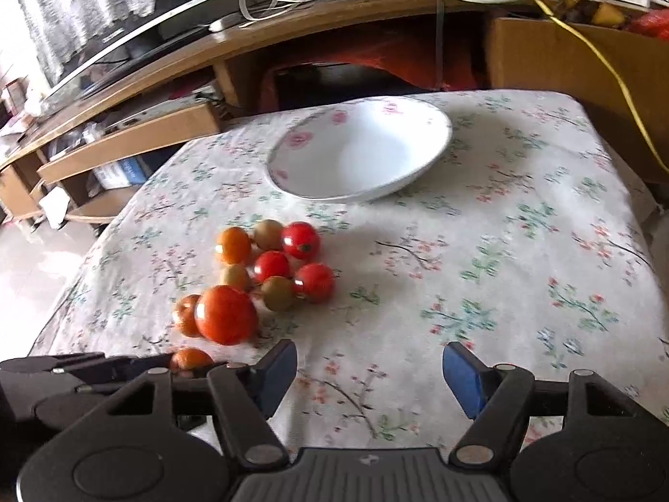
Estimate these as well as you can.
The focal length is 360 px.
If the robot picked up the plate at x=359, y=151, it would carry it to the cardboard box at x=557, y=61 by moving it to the right in the frame.
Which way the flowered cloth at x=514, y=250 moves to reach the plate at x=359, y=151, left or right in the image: left.
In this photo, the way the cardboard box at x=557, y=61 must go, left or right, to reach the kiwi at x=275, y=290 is left.
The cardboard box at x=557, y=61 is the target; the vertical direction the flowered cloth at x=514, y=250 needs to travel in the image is up.
